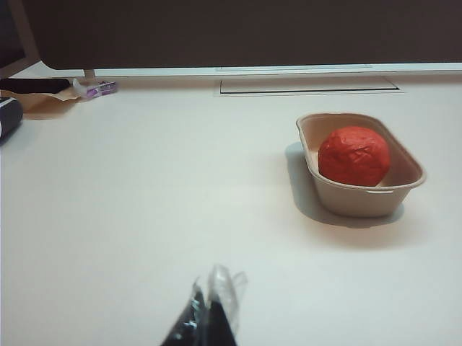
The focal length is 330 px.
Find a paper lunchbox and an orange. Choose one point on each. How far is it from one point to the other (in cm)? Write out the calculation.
Paper lunchbox: pixel (346, 200), depth ≈ 32.5 cm
Orange: pixel (354, 155), depth ≈ 33.6 cm
Gap in the image plane ≈ 4.7 cm
Depth gap = 33.6 - 32.5 = 1.1 cm
Straight-line distance = sqrt(gap in the image plane^2 + depth gap^2) = sqrt(4.7^2 + 1.1^2) = 4.8 cm
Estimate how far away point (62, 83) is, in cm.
67.8
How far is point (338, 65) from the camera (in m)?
0.82
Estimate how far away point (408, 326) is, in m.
0.24
